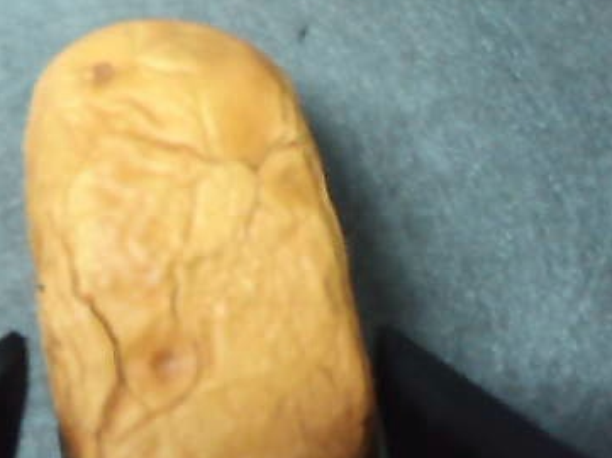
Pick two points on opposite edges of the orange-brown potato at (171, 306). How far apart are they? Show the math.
Physical size ≈ 4.2 cm
Opposite edges: (42, 329), (349, 276)
Size in pixels = √((349 - 42)² + (329 - 276)²) = 312 px
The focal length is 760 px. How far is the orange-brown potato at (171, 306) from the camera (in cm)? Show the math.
Depth = focal length × physical size / size in pixels = 760 × 4.2 / 312 = 10.2 cm
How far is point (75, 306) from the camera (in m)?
0.101
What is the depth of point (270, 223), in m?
0.103
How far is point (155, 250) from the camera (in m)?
0.102
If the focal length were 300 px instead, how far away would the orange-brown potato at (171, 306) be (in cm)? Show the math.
Depth = focal length × physical size / size in pixels = 300 × 4.2 / 312 = 4.0 cm
